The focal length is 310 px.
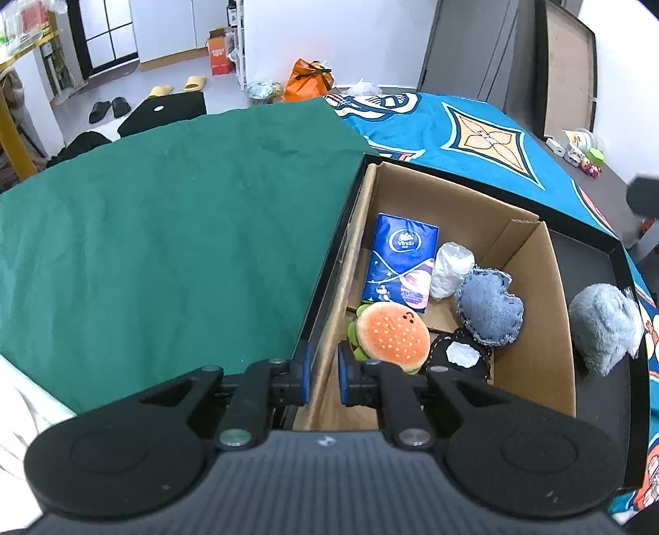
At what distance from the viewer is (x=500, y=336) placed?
0.189 meters

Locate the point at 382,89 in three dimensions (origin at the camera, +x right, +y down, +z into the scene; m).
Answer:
(0.289, -0.920, 1.302)

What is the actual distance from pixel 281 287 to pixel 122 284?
0.156m

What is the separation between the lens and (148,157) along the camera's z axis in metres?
0.345

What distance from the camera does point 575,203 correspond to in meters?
0.349

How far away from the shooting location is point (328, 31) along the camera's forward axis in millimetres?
1017

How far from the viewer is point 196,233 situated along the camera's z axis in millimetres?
280

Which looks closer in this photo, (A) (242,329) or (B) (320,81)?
(A) (242,329)

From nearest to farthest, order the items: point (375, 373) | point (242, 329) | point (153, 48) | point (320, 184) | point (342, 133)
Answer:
point (375, 373), point (242, 329), point (320, 184), point (342, 133), point (153, 48)

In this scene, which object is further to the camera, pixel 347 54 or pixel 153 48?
pixel 153 48

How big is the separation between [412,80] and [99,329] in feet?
5.388

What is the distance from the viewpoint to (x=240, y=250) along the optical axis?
0.272 metres

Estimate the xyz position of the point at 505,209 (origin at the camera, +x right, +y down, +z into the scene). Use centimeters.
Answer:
(13.3, -4.8, 19.4)

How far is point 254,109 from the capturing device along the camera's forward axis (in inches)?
16.45

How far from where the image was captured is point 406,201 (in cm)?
21.4

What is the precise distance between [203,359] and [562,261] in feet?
1.268

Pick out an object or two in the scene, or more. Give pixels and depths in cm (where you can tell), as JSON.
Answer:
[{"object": "cardboard box", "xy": [536, 329], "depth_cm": 16.9}, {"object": "grey plush", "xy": [604, 327]}, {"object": "burger plush", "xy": [391, 336], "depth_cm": 19.3}]

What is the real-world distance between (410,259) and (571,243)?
0.272 meters
